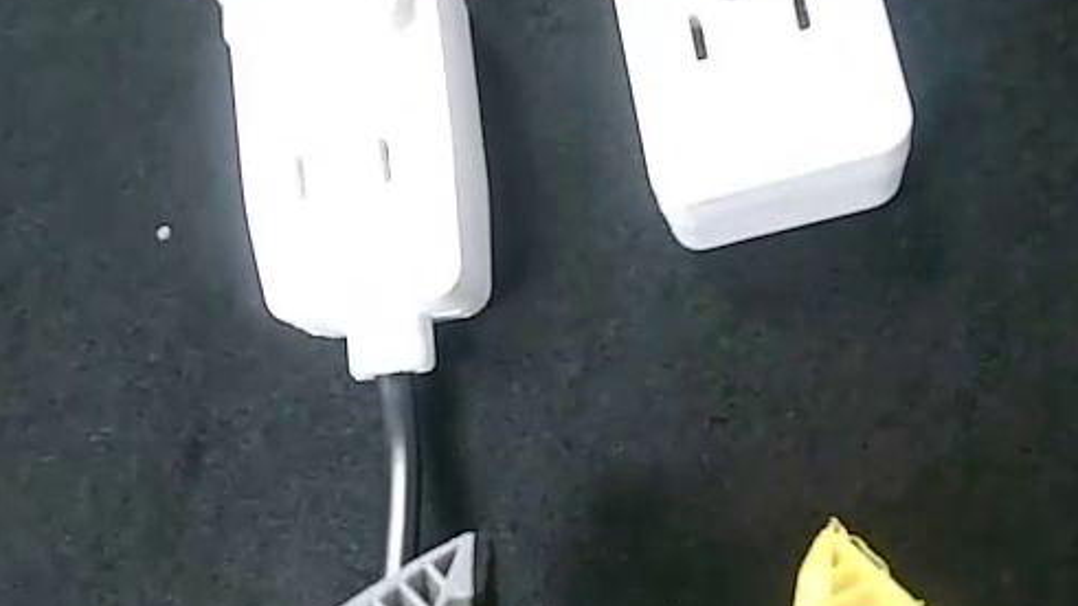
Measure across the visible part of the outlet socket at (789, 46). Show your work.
Real size: about 3.0 cm
Opposite edges: (628, 79), (889, 27)
Size in the image = sqrt((889 - 628)^2 + (79 - 27)^2) = 266 px
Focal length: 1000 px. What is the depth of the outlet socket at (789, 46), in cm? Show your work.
Depth = focal length * real size / size in the image = 1000 * 3.0 / 266 = 11.3 cm
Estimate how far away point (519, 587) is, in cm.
13.8
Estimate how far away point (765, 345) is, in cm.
13.4
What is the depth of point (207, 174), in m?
0.154
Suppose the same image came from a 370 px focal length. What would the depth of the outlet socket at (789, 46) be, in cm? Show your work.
Depth = focal length * real size / size in the image = 370 * 3.0 / 266 = 4.2 cm
